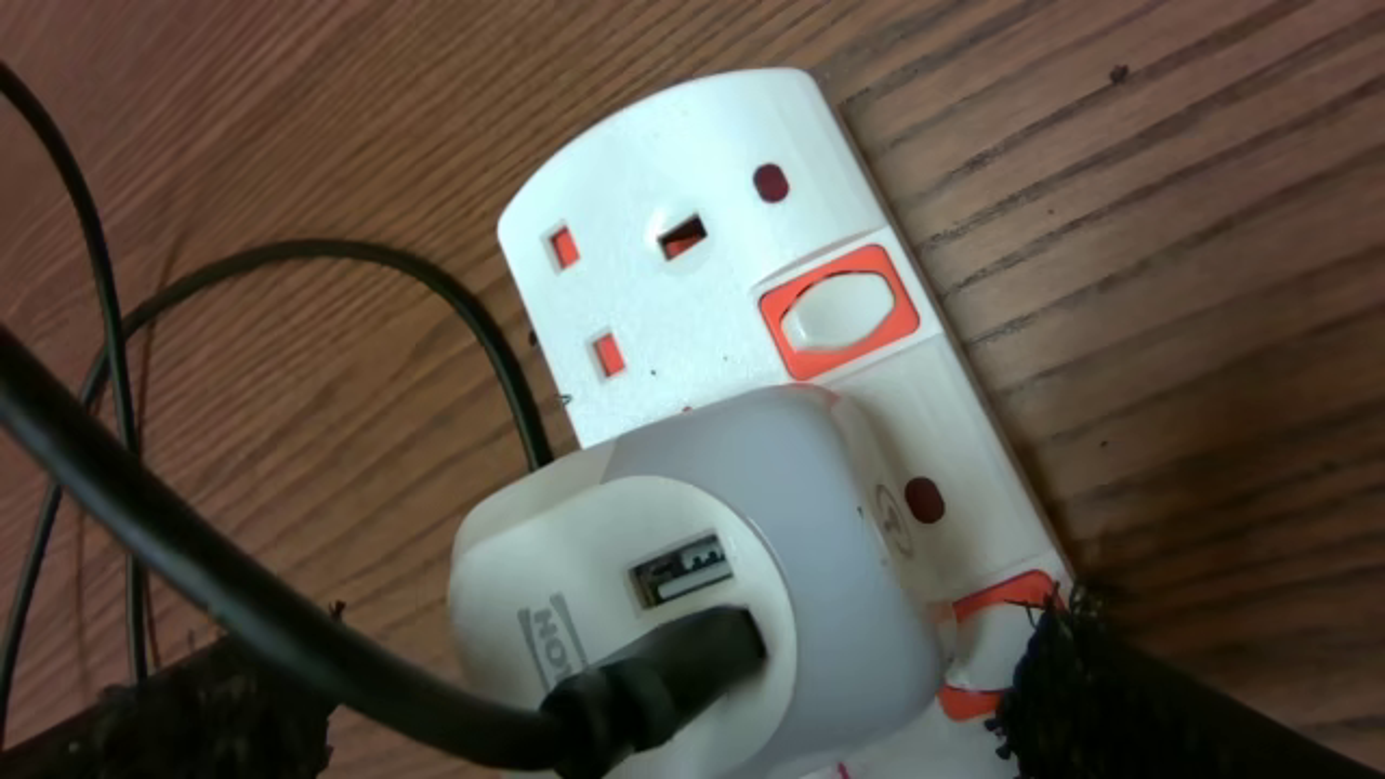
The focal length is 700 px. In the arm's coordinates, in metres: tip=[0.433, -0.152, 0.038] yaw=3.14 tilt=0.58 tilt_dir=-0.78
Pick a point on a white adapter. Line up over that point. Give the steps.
White adapter: at (790, 485)
Going straight down, the gripper lands at: (684, 644)
Gap right in the image: about 0.017 m
Gap up in the image: about 0.024 m
Image right, in the arm's axes = (cos(yaw), sin(yaw)) = (cos(3.14), sin(3.14)) = (-1.000, 0.002)
Image up, in the arm's axes = (-sin(yaw), cos(yaw)) = (-0.002, -1.000)
Move = gap right * image right + gap up * image up = 0.017 * (-1.000, 0.002) + 0.024 * (-0.002, -1.000) = (-0.017, -0.024) m
New position = tip + move = (0.433, -0.152) + (-0.017, -0.024) = (0.416, -0.176) m
Distance to move = sqrt((-0.017)^2 + (-0.024)^2) = 0.029 m
Lined up to begin with (within 0.02 m)? 0.029 >= 0.02, so no
